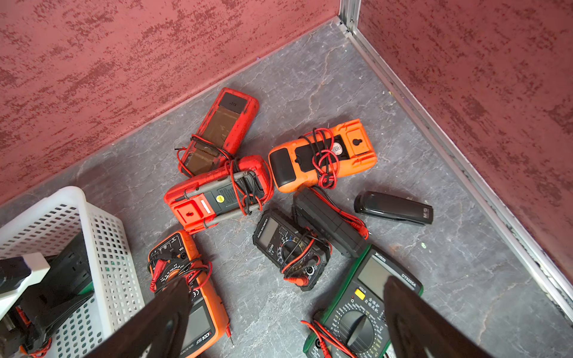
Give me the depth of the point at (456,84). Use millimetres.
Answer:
About 327 mm from the camera.
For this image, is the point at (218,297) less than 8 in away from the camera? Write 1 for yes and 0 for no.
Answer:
0
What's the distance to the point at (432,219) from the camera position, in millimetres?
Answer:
The depth is 287 mm.
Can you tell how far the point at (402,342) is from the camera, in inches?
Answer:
Roughly 3.2 in from the viewpoint.
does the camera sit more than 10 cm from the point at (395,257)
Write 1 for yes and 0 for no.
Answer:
1
